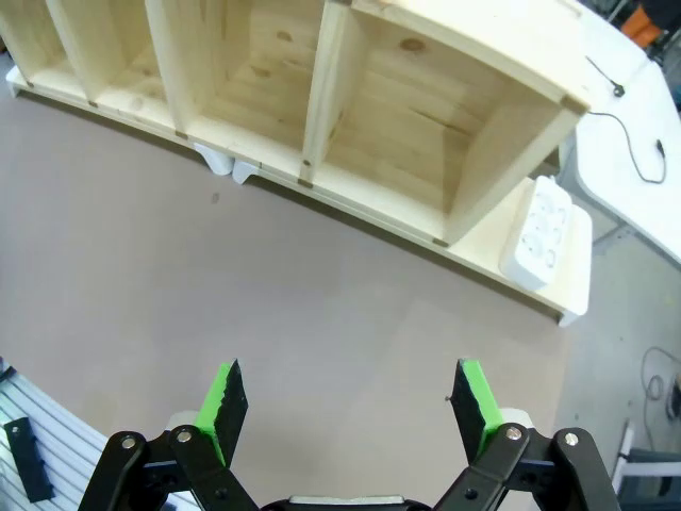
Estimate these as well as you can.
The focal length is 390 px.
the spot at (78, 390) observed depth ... 15.6 inches
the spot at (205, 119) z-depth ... 19.0 inches
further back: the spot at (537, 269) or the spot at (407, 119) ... The spot at (407, 119)
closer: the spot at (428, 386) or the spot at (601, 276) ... The spot at (428, 386)
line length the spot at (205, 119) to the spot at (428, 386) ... 18.3 inches
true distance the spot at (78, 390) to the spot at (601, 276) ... 85.3 inches
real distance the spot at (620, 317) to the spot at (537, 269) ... 68.0 inches
